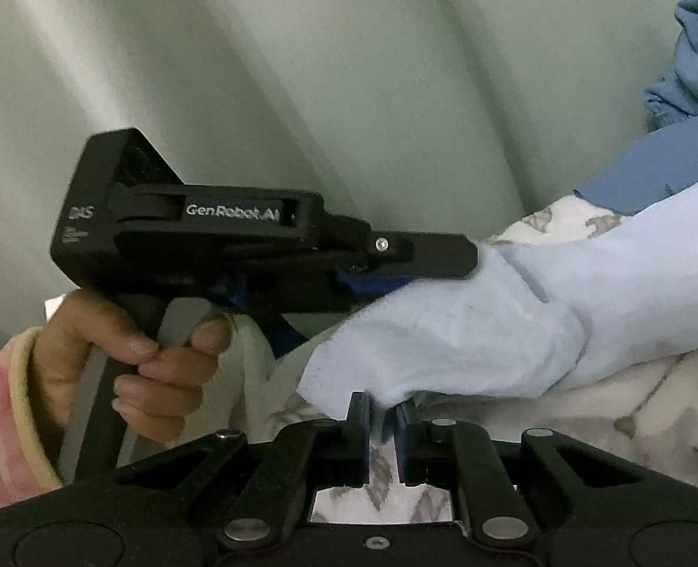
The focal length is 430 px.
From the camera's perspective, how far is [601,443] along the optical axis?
0.152 meters

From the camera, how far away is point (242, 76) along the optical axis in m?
0.331

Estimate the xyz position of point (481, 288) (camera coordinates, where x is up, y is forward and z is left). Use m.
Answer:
(-0.002, 0.190, -0.058)

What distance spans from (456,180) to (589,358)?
230 mm

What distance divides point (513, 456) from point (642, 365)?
13.2cm

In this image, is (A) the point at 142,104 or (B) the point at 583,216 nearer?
(B) the point at 583,216

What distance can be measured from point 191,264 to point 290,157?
0.698ft

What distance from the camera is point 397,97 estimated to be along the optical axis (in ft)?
1.098

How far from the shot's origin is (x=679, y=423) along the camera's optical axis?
13.7 cm

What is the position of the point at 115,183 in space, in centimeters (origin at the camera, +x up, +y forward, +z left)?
(4.5, 17.6, 10.5)

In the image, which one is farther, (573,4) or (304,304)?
(573,4)

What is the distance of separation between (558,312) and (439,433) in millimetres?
95

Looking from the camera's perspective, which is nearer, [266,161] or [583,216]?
[583,216]

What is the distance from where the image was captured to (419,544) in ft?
0.172

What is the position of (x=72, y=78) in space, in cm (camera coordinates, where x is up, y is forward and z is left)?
(18.4, 31.0, 25.0)

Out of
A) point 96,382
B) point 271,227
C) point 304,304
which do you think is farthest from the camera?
point 304,304

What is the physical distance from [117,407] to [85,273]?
0.204ft

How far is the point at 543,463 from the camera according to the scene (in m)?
0.071

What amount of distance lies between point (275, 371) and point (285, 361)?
0.033ft

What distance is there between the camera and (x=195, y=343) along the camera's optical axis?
0.647 feet

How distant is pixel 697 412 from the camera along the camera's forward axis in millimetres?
135

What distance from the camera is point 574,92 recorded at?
1.174 ft

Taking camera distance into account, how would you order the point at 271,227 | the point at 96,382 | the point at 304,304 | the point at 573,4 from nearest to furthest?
the point at 271,227 → the point at 96,382 → the point at 304,304 → the point at 573,4
